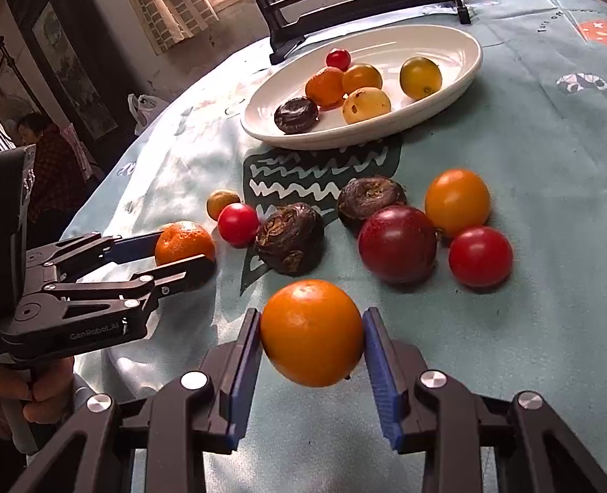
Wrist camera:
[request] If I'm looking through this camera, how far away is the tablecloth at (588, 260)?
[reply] 117 mm
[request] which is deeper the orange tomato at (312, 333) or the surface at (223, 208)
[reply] the surface at (223, 208)
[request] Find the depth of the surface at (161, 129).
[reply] 516 mm
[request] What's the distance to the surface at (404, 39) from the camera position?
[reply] 336 mm
